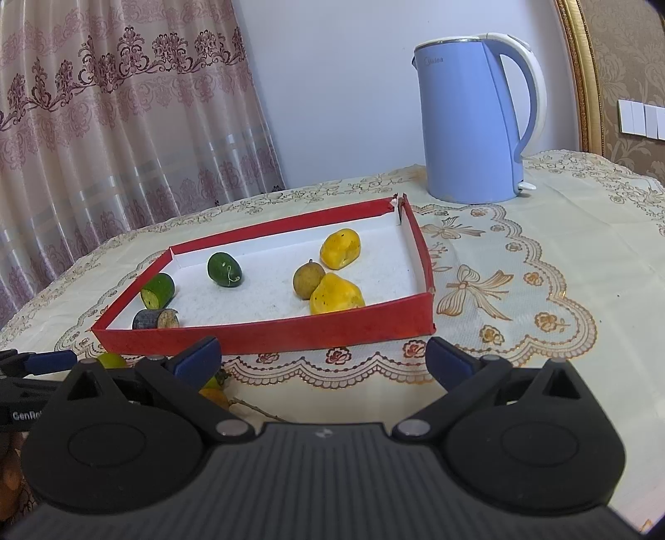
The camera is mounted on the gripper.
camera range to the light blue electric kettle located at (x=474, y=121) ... 13.2 inches
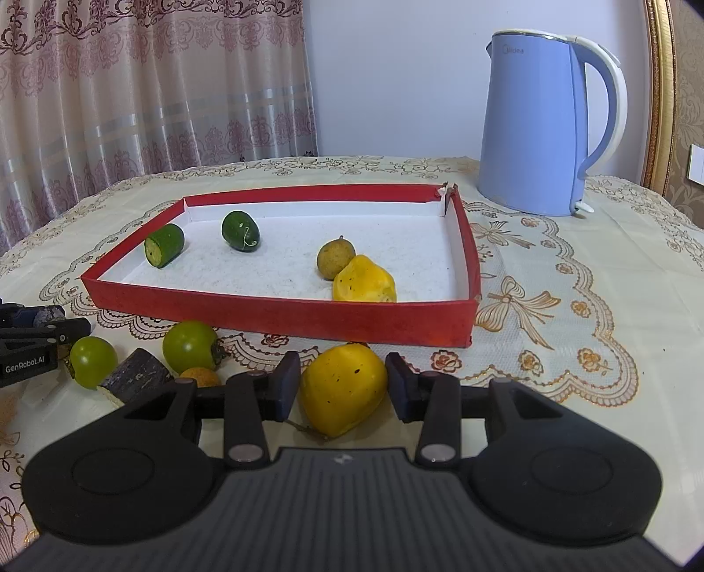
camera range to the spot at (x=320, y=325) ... 7.5 inches
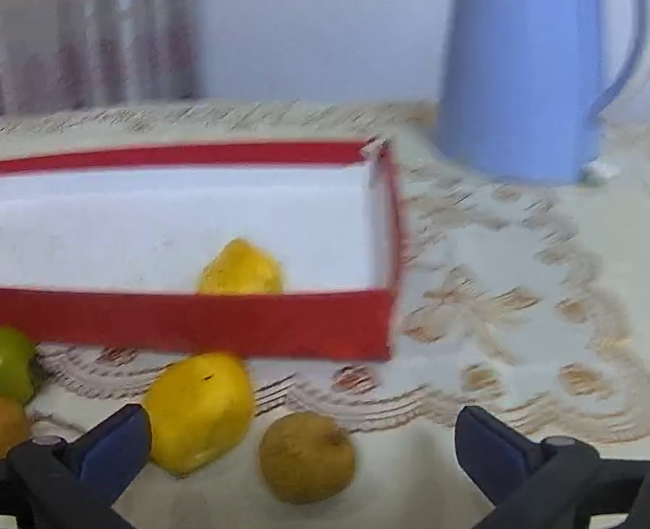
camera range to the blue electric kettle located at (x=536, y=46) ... 14.8 inches
